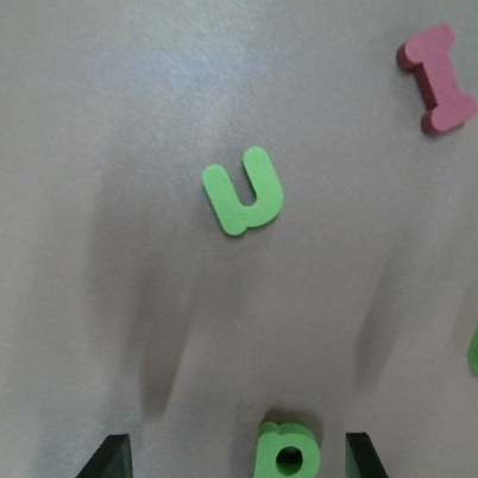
Which side should I shove the red letter from, right or left, so it slides out of the frame across the more distant side edge? Right
If the image were cropped to keep only x < width / 2, would the red letter be cut out? Yes
